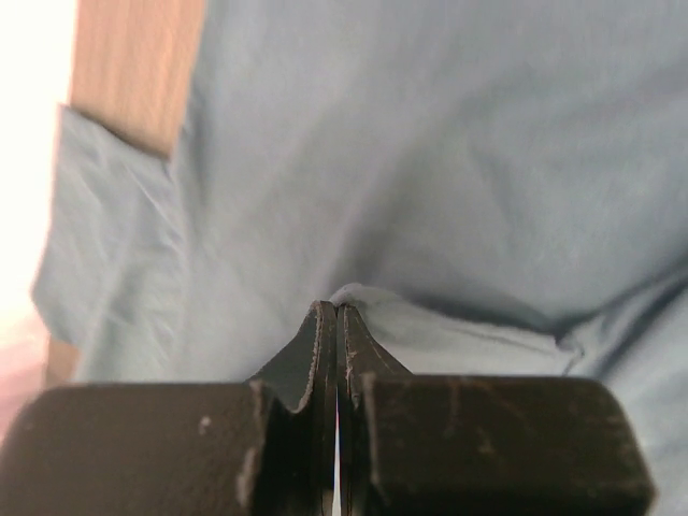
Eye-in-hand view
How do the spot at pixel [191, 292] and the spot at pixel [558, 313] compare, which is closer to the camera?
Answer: The spot at pixel [558, 313].
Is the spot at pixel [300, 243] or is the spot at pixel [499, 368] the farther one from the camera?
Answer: The spot at pixel [300, 243].
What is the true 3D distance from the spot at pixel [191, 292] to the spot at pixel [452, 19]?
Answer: 20.5 centimeters.
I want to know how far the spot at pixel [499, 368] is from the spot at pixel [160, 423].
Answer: 16.2 centimeters.
